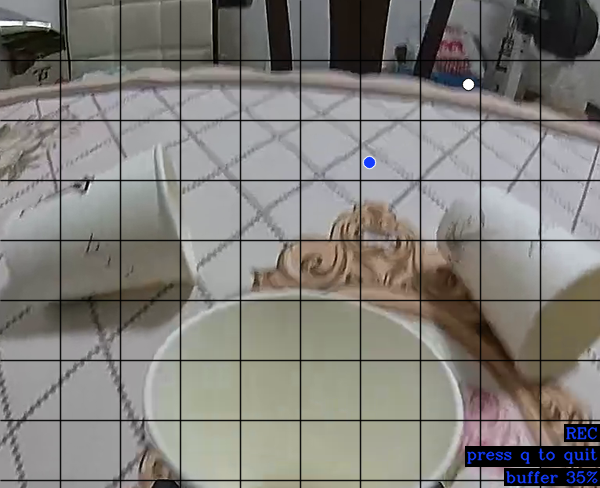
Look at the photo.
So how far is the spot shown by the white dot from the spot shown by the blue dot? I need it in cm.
169.1cm

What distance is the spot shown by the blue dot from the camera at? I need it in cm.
36.0cm

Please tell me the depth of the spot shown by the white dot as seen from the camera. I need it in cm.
181.2cm

